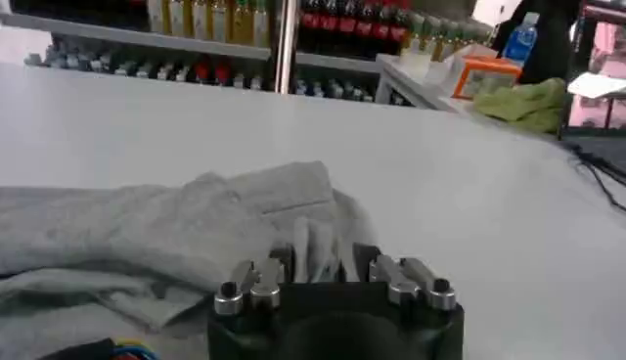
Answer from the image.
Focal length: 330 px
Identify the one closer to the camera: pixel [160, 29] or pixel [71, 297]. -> Pixel [71, 297] is closest.
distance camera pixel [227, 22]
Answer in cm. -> 116.8 cm.
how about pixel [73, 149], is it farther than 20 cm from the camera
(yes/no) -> Yes.
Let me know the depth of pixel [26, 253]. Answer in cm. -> It's roughly 20.2 cm from the lens.
